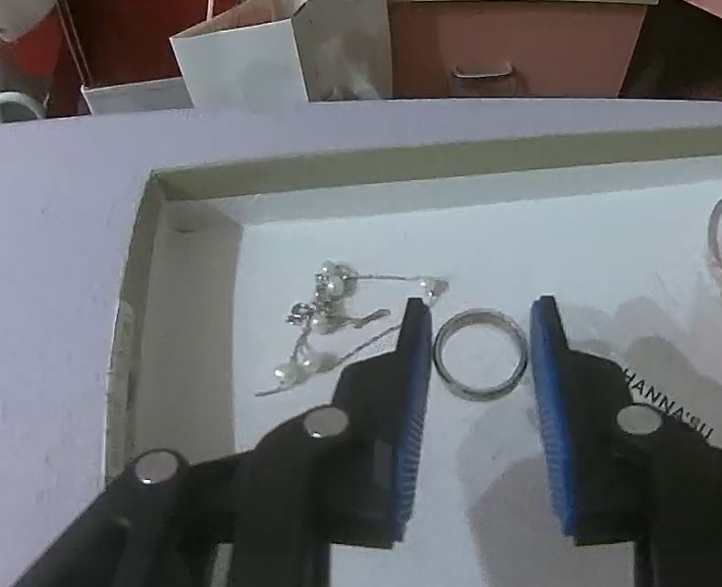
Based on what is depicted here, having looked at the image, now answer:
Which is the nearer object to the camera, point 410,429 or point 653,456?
point 653,456

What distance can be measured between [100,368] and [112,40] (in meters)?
0.43

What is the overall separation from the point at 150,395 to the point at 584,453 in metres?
0.12

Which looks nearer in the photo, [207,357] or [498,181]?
[207,357]

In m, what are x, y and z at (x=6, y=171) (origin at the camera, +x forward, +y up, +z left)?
(0.219, 0.045, 0.167)

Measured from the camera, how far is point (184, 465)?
0.263ft

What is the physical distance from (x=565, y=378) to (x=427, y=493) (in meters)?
0.07

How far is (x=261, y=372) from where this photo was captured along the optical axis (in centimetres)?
16.9

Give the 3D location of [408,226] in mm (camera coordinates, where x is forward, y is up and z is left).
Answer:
(193, 23, -17)

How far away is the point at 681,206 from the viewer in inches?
7.49

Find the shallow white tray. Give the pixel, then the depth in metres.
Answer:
(137,314), 0.157 metres

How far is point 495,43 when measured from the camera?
542mm

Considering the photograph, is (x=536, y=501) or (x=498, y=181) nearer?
(x=536, y=501)

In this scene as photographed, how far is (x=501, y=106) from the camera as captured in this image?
232mm

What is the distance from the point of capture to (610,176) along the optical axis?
0.634 ft

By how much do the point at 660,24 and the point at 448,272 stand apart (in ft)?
1.85

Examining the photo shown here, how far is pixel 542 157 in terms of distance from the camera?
188 mm

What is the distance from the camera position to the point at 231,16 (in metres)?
0.43

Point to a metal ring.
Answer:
[482,353]
